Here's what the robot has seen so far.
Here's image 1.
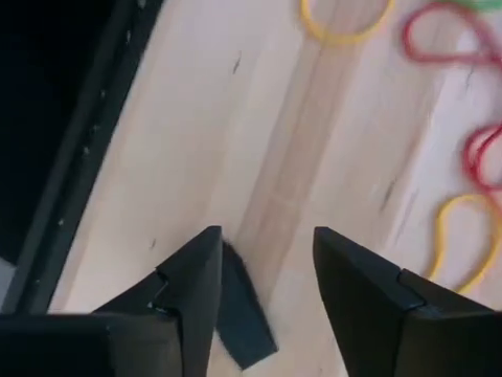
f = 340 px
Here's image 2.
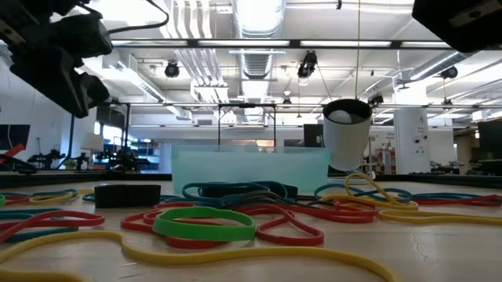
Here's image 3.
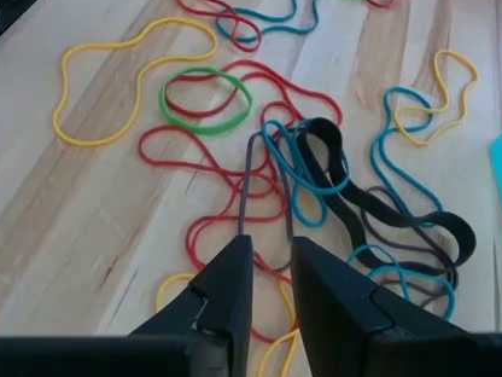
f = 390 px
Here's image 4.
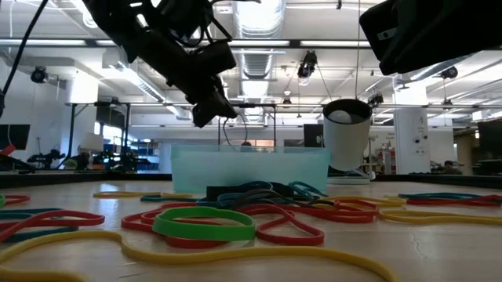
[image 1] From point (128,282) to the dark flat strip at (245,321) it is six centimetres.
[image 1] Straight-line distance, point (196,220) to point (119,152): five centimetres.
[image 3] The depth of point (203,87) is twenty-seven centimetres.
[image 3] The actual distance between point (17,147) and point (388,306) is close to twenty-two centimetres.
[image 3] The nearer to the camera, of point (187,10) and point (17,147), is point (17,147).
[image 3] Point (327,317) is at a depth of eight centimetres.
